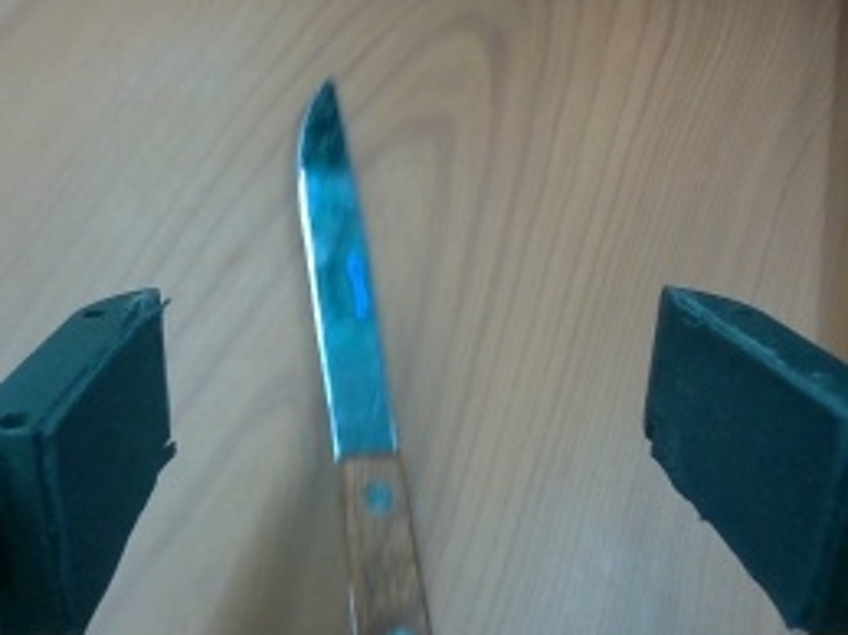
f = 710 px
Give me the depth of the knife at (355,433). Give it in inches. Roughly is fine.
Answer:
Approximately 6 inches.
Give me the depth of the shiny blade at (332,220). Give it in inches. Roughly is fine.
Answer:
Approximately 7 inches.
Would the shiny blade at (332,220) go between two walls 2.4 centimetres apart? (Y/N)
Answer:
Y
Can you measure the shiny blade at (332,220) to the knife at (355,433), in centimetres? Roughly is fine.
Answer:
Somewhere around 6 centimetres.
